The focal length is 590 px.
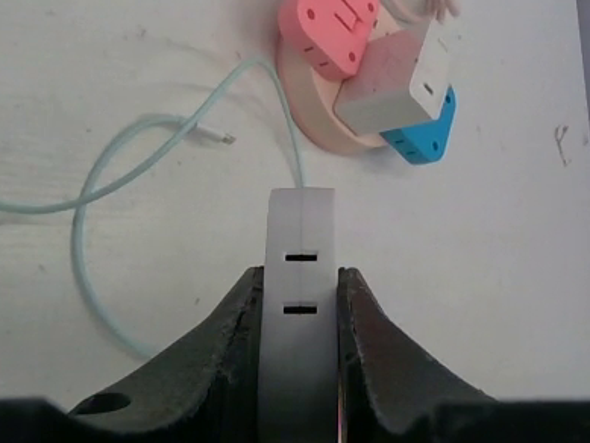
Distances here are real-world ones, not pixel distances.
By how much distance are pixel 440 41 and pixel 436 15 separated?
0.160 meters

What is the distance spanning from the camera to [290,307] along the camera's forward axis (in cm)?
13.3

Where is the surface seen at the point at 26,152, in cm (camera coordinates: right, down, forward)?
(-11.2, -2.9, 25.3)

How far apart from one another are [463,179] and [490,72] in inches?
4.74

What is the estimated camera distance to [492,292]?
0.495 meters

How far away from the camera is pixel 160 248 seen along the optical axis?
291 millimetres

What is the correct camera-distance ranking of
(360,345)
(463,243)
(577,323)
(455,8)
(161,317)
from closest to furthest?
1. (360,345)
2. (161,317)
3. (455,8)
4. (463,243)
5. (577,323)

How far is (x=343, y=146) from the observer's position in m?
0.361

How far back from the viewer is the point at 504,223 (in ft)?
1.706

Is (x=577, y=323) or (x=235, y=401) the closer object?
(x=235, y=401)

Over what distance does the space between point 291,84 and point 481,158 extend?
9.07 inches

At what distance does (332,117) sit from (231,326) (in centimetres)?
24.7

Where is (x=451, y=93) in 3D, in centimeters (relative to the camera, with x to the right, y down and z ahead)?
(10.7, -8.8, 39.4)

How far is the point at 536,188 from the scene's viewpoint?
57.0 cm

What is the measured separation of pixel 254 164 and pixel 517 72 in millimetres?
357

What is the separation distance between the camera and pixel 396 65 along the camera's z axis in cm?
31.2

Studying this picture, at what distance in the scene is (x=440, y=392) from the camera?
7.6 centimetres

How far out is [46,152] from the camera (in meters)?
0.258

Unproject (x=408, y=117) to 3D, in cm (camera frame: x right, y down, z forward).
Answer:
(6.2, -5.7, 31.5)

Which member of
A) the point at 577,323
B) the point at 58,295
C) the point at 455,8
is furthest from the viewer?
the point at 577,323

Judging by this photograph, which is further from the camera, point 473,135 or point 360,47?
point 473,135

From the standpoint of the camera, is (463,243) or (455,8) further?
(463,243)
